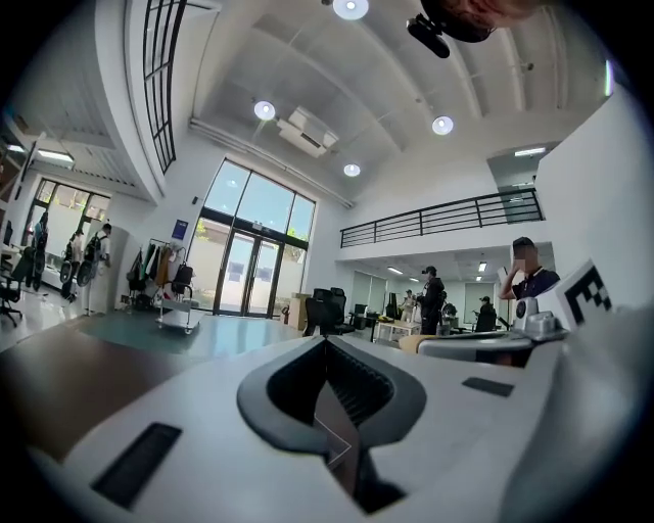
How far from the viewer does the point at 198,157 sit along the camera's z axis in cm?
306.5

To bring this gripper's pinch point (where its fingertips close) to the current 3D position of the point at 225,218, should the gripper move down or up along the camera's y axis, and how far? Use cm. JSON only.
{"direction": "up", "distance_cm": 127.1}

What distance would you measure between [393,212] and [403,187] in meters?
0.969

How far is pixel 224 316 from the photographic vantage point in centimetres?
367.2

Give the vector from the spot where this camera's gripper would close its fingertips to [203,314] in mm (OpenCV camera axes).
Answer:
(-3017, 1273, 3012)

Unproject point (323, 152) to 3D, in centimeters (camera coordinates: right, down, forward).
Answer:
(-6.3, -345.3, 431.9)

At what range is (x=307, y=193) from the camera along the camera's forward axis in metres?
5.510

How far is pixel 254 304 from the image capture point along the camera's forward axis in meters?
4.365

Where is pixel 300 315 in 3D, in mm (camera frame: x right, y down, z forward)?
(-677, 1510, 4095)

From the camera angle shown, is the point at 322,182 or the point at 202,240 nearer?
the point at 202,240

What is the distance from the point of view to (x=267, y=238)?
15.430ft

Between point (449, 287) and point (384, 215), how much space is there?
5.088m

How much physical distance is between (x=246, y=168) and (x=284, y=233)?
2544 mm

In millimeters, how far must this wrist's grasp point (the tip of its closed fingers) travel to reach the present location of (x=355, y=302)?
6953

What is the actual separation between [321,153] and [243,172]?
2564 mm

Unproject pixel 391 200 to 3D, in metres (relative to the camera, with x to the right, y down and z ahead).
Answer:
(2.278, -2.064, 4.842)

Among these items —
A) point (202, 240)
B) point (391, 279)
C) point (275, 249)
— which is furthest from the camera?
point (391, 279)

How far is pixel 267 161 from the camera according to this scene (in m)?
4.429

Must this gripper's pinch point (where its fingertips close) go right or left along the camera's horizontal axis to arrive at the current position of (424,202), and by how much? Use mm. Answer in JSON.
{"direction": "right", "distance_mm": 2933}

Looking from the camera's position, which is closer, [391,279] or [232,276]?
[232,276]

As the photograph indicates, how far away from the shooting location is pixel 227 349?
6.457ft

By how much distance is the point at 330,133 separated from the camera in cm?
366.5

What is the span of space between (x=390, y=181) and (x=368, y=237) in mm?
2248

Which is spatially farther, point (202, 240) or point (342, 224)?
point (342, 224)

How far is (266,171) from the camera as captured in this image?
4.474 meters

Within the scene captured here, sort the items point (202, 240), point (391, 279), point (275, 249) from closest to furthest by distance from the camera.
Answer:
1. point (202, 240)
2. point (275, 249)
3. point (391, 279)

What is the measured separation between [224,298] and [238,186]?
3.383 m
